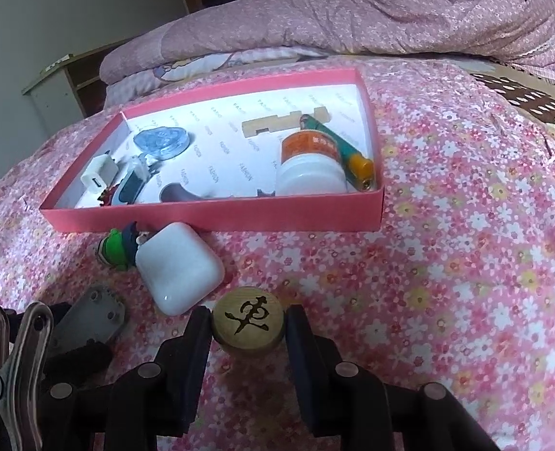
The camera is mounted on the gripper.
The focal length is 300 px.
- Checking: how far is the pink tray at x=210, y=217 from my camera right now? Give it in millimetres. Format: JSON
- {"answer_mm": 177}
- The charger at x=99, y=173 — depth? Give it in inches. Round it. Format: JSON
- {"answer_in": 9}
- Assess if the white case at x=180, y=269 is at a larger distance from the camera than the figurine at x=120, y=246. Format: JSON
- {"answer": false}
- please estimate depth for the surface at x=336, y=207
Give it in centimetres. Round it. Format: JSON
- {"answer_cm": 16}
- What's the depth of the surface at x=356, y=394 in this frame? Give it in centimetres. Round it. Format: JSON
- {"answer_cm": 7}
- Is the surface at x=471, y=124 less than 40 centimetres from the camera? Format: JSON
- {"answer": true}
